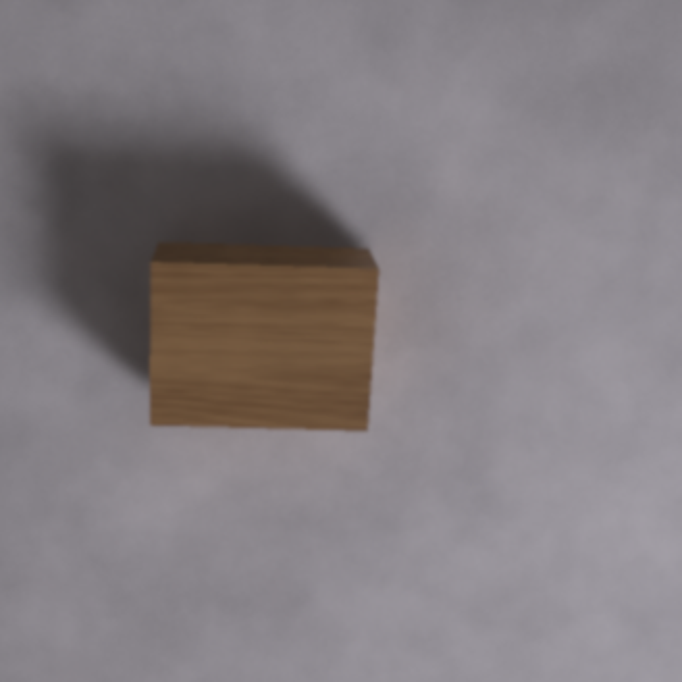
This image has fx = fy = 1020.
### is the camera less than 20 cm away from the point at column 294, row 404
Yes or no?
No

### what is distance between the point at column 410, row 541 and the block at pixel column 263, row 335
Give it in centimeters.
Straight line: 10.0 cm.

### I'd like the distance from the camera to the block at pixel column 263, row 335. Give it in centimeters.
Depth: 29.9 cm.

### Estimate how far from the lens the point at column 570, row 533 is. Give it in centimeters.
Estimated at 35.8 cm.

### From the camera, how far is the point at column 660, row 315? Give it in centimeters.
33.5 cm.

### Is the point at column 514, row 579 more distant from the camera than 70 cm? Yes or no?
No

